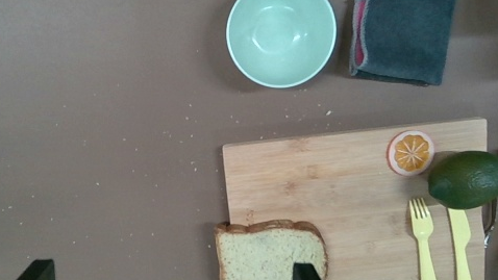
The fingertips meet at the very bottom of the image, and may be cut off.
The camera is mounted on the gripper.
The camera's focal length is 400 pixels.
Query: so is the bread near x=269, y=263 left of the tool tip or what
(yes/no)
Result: No.
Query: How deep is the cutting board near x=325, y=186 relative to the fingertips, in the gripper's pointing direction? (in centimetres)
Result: Counting only the direction the gripper points, the cutting board near x=325, y=186 is ahead of the jaw tips by 34.5 cm.
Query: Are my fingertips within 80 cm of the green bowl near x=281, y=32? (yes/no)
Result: Yes.
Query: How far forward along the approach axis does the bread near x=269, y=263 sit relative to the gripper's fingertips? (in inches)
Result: The approach-axis offset between the TCP and the bread near x=269, y=263 is 13.3 in.
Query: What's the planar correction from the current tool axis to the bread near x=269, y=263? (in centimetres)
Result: In the gripper frame, pointing the fingers straight at the bread near x=269, y=263 calls for a shift of 9.8 cm to the right and 15.8 cm down.
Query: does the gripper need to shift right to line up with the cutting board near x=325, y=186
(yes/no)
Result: Yes.
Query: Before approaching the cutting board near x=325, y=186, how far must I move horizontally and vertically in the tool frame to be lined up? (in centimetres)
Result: To center the cutting board near x=325, y=186 on the tool axis, the gripper moves 17.0 cm to the right and 5.9 cm down.
